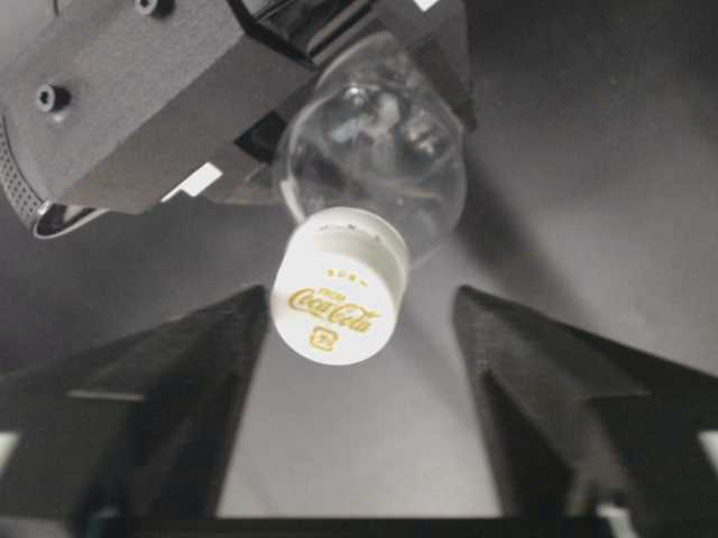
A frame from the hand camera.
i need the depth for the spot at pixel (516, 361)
Approximately 4.8 inches
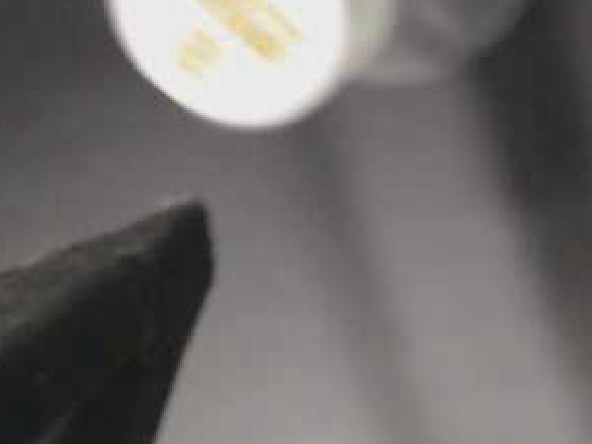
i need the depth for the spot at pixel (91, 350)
Approximately 4.6 inches
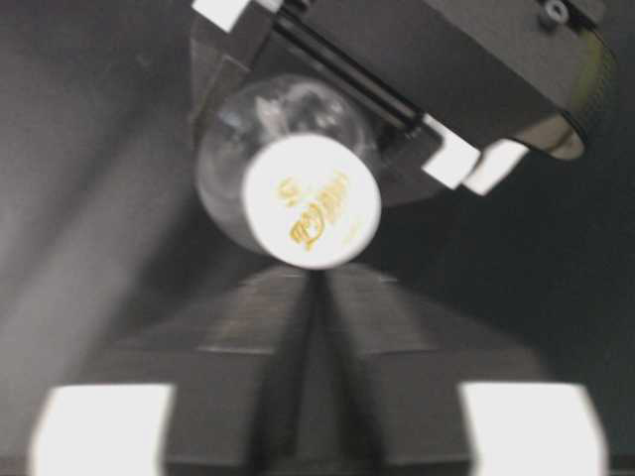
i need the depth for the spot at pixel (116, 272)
Approximately 14.1 inches
